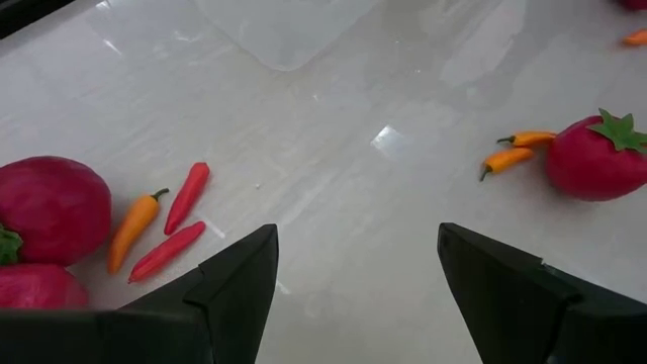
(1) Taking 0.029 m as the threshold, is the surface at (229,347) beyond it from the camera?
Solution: yes
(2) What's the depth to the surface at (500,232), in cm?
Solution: I'd say 26.5 cm.
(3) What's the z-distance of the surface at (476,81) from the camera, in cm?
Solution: The depth is 31.9 cm.
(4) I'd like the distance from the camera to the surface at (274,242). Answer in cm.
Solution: Looks like 10.1 cm.
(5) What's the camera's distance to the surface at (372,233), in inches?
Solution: Close to 9.9 in.
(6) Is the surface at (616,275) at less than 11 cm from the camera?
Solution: no
